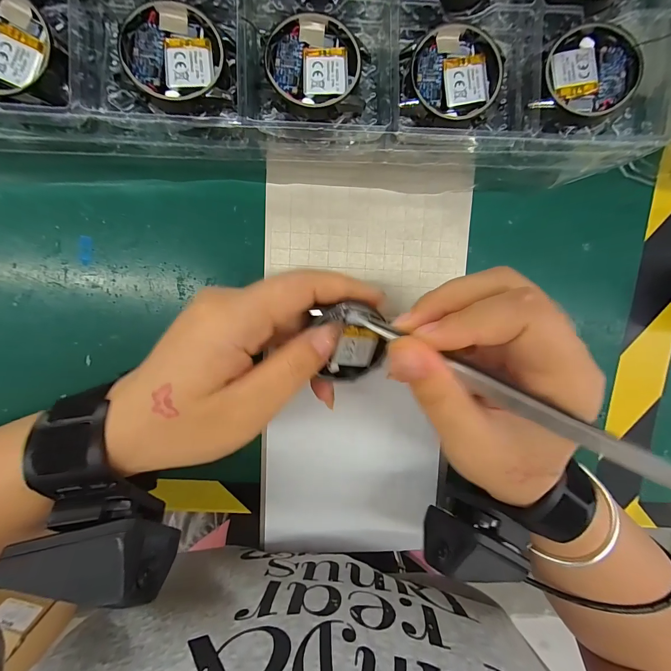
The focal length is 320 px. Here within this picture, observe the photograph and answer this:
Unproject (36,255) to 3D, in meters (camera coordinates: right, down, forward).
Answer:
(-0.176, -0.047, 0.187)

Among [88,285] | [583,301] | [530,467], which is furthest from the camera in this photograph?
[583,301]

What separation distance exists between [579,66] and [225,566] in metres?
0.34

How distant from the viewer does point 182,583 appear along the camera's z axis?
19.4 cm

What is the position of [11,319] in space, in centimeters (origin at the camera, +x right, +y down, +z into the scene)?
(-19.3, -0.9, 18.9)

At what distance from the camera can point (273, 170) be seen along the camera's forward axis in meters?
0.19

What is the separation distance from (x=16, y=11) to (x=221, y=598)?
0.30 m

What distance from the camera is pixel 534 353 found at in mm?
113

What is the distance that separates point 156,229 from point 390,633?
248 millimetres

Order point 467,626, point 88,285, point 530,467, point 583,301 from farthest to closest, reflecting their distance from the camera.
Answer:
1. point 583,301
2. point 88,285
3. point 467,626
4. point 530,467

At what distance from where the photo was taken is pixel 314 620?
0.491ft

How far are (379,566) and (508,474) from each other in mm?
170

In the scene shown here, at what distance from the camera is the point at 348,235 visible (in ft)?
0.66

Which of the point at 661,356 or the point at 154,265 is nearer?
the point at 154,265

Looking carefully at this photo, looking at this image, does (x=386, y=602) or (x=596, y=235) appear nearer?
(x=386, y=602)

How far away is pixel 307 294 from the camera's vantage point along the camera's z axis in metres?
0.14

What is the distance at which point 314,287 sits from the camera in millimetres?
138

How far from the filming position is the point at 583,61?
159 millimetres

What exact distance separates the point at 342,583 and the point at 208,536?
18.6cm

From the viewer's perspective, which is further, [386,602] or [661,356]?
[661,356]

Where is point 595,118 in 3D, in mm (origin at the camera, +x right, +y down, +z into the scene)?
(133, -111, 162)

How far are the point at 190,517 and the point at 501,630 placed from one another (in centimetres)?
27.7

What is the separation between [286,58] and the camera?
0.499ft
